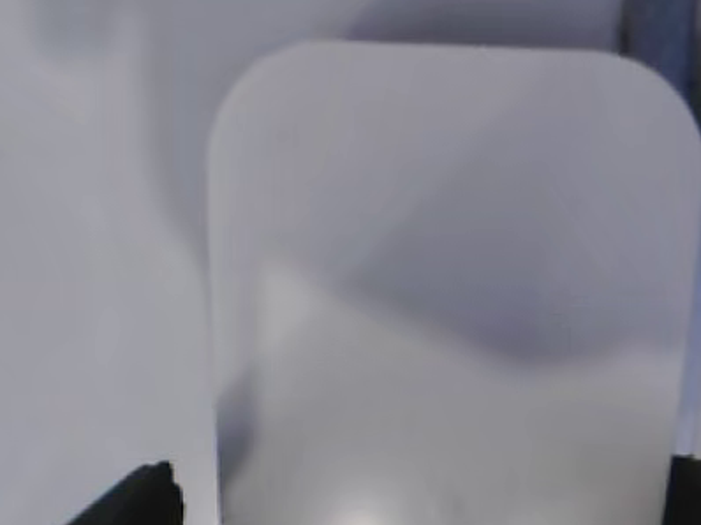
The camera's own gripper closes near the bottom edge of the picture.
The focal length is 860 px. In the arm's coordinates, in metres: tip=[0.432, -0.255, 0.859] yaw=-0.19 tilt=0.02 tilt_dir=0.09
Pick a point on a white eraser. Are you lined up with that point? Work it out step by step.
White eraser: at (451, 351)
Where the gripper would land: (418, 515)
Error right in the picture ≈ 0.004 m
Error up in the picture ≈ 0.025 m
Picture right, in the arm's axes = (cos(yaw), sin(yaw)) = (cos(-0.19), sin(-0.19)) = (0.982, -0.189)
Picture up, in the arm's axes = (-sin(yaw), cos(yaw)) = (0.189, 0.982)
Move = error right × picture right + error up × picture up = 0.004 × (0.982, -0.189) + 0.025 × (0.189, 0.982) = (0.009, 0.024) m
Target = tip + move = (0.432, -0.255) + (0.009, 0.024) = (0.441, -0.231) m
Length of the move = √(0.009² + 0.024²) = 0.026 m
Lined up (within 0.02 m)? 0.026 ≥ 0.02, so no
